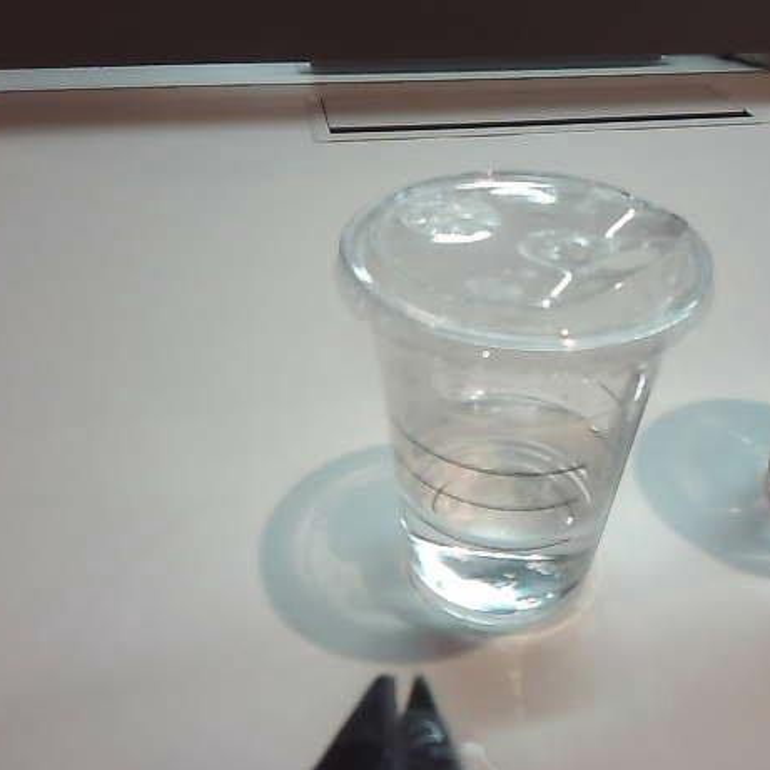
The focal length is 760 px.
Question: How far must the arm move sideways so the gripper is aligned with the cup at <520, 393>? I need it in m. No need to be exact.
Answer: 0.02 m to the right

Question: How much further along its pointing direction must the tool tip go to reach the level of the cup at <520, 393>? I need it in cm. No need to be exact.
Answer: 9 cm

